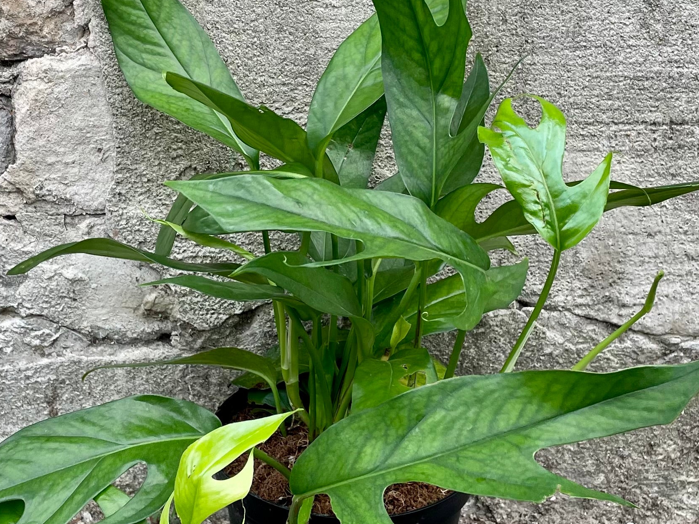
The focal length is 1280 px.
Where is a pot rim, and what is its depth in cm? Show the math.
Position in the image: (332, 515)
Endpoints: (219, 417), (463, 504)
Span in the image = sqrt((463 - 219)**2 + (504 - 417)**2) = 259 px
Physical span ~ 16.6 cm
Distance = focal length * physical span / span in the image = 1280 * 16.6 / 259 = 82.0 cm
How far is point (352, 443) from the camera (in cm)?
72.6
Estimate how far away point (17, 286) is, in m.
0.96
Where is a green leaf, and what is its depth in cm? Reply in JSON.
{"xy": [481, 439], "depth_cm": 70.3}
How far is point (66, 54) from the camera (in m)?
0.91
